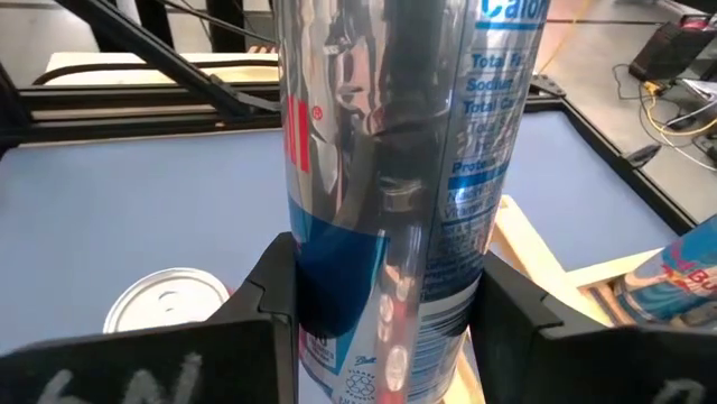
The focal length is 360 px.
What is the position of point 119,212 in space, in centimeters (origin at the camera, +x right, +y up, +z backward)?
(-22.8, -1.0, -33.3)

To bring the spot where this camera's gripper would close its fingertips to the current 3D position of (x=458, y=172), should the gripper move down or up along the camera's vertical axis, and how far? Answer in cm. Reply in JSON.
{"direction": "up", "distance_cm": 2.4}

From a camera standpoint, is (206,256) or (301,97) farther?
(206,256)

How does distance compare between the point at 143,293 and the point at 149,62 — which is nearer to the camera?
the point at 143,293

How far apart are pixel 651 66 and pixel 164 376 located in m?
3.883

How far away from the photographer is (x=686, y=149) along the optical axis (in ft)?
7.884

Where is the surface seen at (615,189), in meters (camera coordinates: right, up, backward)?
(0.339, 0.017, -0.488)

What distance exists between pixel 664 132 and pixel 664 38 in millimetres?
903

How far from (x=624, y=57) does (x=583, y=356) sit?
4225 millimetres

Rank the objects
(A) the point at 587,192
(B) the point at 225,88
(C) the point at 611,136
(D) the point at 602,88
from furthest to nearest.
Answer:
(D) the point at 602,88 > (C) the point at 611,136 > (A) the point at 587,192 > (B) the point at 225,88

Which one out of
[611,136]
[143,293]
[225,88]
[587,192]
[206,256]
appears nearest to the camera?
[143,293]

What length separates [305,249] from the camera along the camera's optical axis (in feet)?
0.272

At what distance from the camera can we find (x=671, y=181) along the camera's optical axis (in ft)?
7.032

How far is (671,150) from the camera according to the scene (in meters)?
2.367

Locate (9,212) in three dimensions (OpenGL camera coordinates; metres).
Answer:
(-0.312, -0.009, -0.315)

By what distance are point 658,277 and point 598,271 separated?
0.048 meters

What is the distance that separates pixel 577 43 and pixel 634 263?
3740 mm

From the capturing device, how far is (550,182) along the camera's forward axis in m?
0.471

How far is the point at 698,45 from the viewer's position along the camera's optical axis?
111.71 inches

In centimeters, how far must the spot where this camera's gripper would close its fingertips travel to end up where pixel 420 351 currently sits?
2.8

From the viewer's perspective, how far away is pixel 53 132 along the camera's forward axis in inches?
14.41

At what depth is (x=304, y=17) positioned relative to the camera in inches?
2.45

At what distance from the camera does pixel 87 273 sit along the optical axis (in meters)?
0.293

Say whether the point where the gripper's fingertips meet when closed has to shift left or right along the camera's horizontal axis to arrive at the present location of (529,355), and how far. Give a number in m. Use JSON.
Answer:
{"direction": "right", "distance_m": 0.024}

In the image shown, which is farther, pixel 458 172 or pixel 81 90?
pixel 81 90

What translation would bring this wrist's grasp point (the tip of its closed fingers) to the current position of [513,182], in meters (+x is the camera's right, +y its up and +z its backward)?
(0.177, 0.043, -0.349)

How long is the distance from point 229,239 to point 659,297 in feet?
1.308
